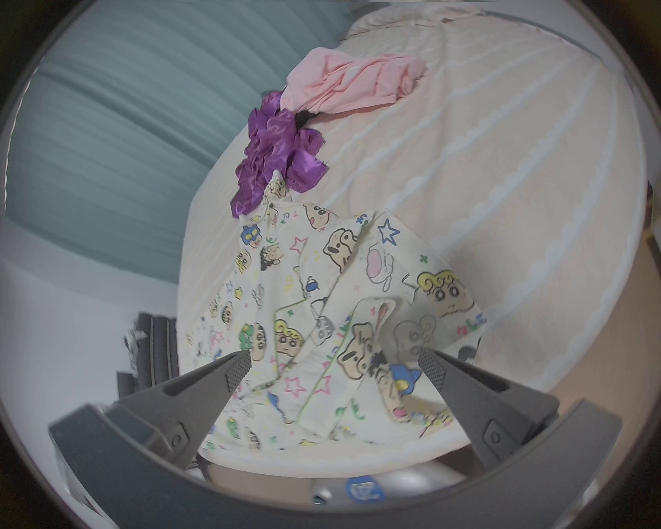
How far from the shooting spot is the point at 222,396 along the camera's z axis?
0.06 m

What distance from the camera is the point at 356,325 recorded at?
0.526 feet

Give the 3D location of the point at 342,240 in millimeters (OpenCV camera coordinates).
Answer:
(12, -24, 180)

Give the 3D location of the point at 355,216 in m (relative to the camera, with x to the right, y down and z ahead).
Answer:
(0.026, -0.049, 0.177)

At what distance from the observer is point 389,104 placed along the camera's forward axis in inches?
9.16

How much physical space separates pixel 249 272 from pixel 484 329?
33.7 centimetres

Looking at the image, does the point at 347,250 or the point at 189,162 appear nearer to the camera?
the point at 347,250

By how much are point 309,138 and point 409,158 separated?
0.23m

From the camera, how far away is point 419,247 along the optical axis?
0.480ft

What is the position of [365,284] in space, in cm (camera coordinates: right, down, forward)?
(3.7, 2.1, 18.4)

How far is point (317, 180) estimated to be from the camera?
0.28 metres

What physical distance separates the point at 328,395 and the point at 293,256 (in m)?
0.17

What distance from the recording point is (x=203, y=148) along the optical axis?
40.54 inches

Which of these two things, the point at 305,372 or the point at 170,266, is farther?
the point at 170,266

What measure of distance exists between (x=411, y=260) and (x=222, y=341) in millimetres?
361

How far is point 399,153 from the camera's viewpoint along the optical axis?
0.20m

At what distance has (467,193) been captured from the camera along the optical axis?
0.14m

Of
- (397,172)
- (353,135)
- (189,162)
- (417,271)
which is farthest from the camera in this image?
(189,162)

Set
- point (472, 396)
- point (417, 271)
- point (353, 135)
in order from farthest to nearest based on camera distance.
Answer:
point (353, 135), point (417, 271), point (472, 396)

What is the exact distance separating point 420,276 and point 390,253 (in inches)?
1.46

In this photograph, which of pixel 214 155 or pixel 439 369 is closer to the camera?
pixel 439 369

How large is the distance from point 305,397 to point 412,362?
0.362 feet

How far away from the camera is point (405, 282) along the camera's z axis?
0.511ft
